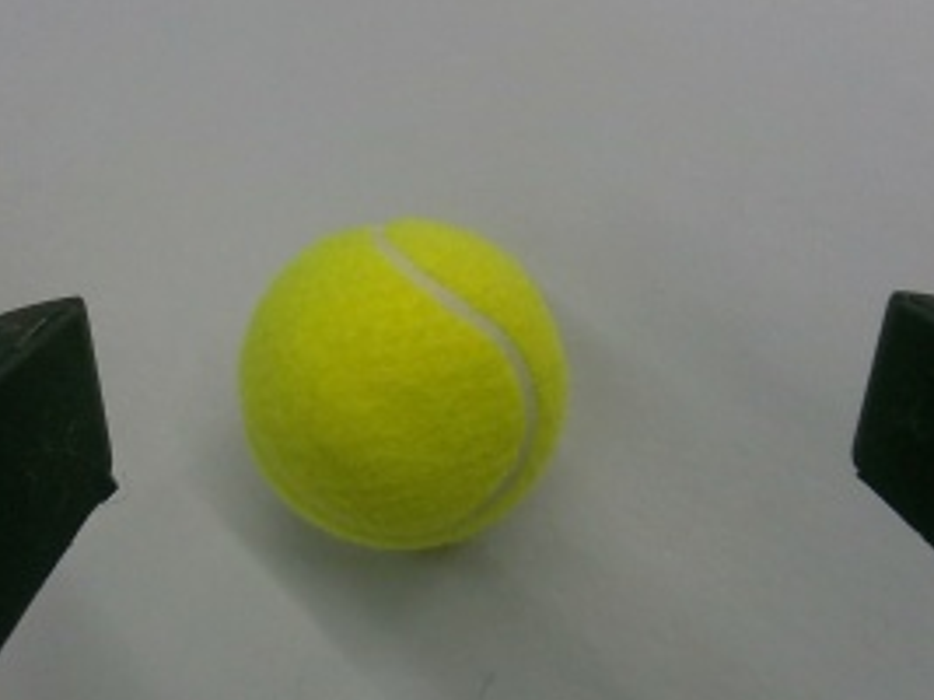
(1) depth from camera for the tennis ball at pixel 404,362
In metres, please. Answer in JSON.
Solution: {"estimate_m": 0.128}
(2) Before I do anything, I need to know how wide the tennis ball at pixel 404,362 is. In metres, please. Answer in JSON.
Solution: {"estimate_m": 0.060}
